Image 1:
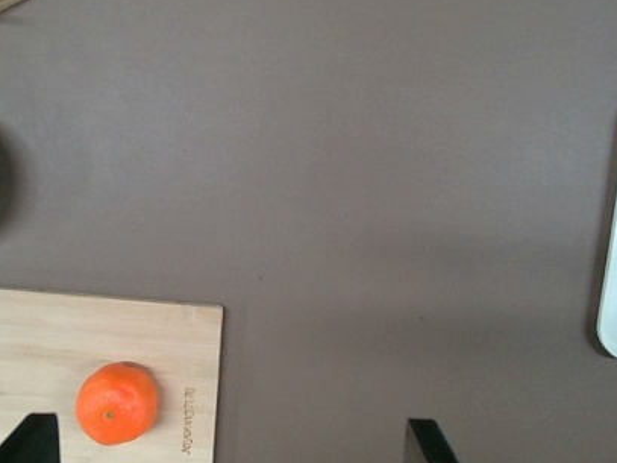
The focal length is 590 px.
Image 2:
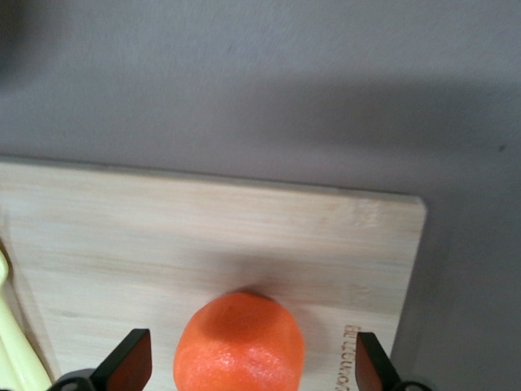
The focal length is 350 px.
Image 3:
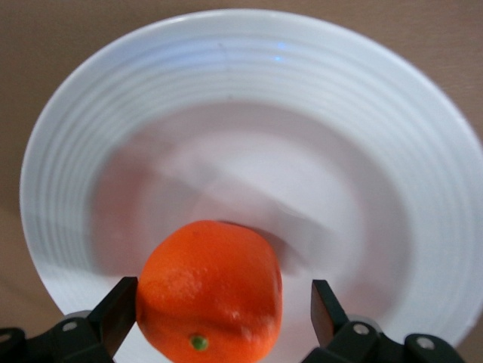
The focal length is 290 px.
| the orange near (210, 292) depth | 0.12m |
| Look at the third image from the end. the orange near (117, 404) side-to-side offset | Left 0.13m |
